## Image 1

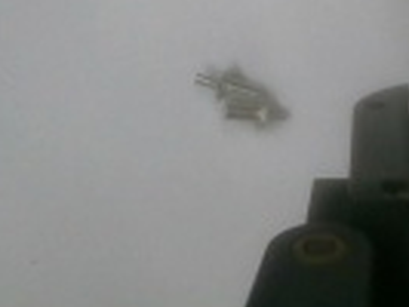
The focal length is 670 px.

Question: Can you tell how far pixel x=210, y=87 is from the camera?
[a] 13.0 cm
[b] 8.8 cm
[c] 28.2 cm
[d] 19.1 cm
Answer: d

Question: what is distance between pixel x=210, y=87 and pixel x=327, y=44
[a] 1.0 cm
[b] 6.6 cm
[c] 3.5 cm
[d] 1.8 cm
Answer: c

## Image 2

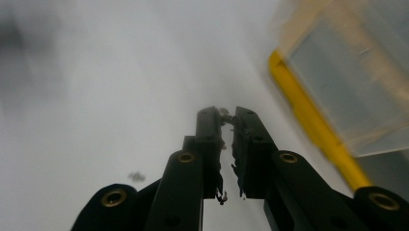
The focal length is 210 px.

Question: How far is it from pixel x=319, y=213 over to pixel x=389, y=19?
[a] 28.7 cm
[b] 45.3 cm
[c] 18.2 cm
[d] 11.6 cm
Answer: c

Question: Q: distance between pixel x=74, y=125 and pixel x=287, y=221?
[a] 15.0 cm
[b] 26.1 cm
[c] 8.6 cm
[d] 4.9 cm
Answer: b

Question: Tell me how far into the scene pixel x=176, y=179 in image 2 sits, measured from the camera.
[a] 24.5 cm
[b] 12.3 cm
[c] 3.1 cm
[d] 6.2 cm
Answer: d

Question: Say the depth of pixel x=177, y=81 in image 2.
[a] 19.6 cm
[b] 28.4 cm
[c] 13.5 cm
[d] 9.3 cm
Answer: b

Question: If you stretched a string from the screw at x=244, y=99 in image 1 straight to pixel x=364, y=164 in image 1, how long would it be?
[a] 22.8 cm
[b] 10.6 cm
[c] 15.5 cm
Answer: b

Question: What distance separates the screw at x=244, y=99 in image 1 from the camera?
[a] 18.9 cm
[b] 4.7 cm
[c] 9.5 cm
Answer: a

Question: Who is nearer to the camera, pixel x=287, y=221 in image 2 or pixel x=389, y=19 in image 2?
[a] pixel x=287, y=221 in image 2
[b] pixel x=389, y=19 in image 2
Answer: a

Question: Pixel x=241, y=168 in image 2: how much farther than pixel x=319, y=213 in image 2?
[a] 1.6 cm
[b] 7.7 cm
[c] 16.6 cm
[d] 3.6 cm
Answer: d

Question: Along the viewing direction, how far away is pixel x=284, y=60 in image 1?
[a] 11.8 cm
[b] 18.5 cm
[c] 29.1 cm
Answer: b

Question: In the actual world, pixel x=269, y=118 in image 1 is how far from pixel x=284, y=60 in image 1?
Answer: 1.7 cm

